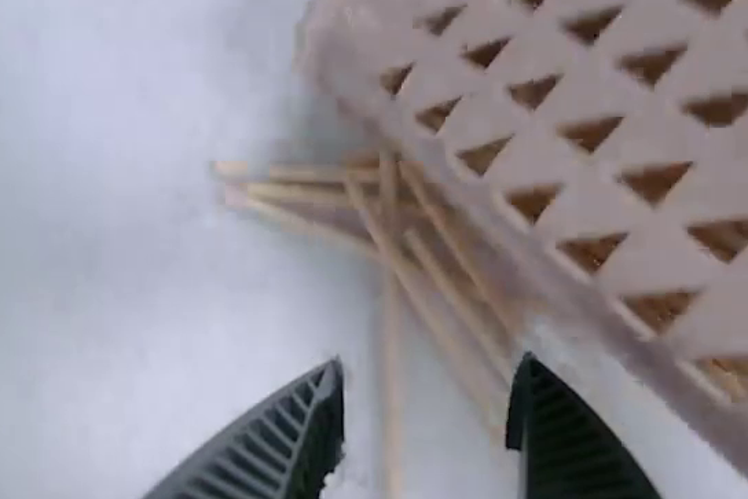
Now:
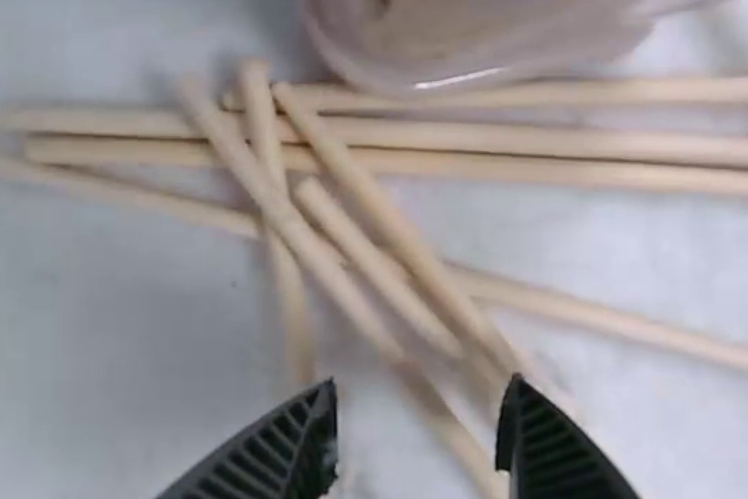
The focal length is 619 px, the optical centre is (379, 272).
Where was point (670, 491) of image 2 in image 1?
hidden
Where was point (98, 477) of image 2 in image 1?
hidden
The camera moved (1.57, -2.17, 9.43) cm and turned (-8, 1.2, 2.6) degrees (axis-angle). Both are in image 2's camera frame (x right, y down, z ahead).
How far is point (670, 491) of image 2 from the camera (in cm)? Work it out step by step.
In image 1: hidden, so can't triangulate
Depth ≈ 14.9 cm
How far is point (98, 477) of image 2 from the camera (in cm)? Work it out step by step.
In image 1: hidden, so can't triangulate
Depth ≈ 15.5 cm
